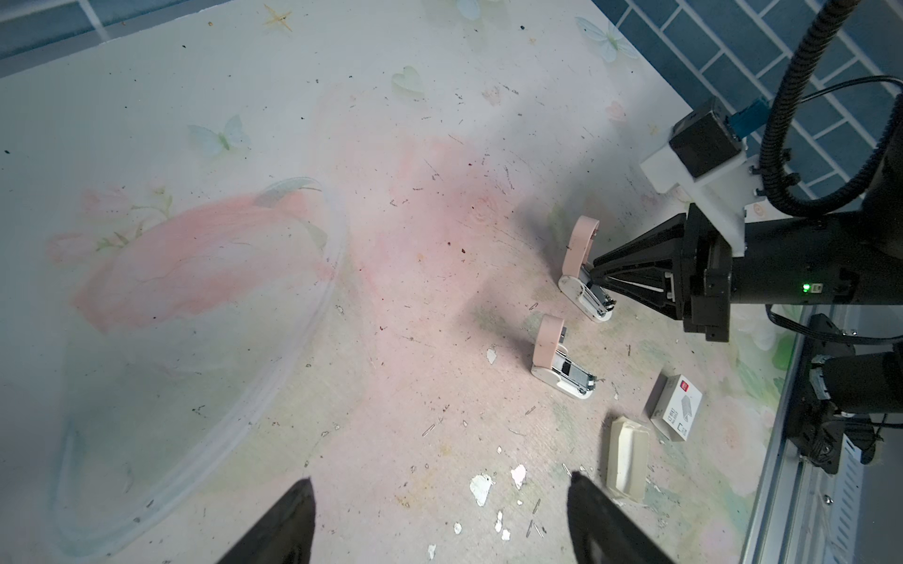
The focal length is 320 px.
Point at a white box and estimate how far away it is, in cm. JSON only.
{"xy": [682, 396], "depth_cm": 32.2}
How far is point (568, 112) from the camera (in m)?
0.417
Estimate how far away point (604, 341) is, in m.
0.332
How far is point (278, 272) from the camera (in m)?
0.252
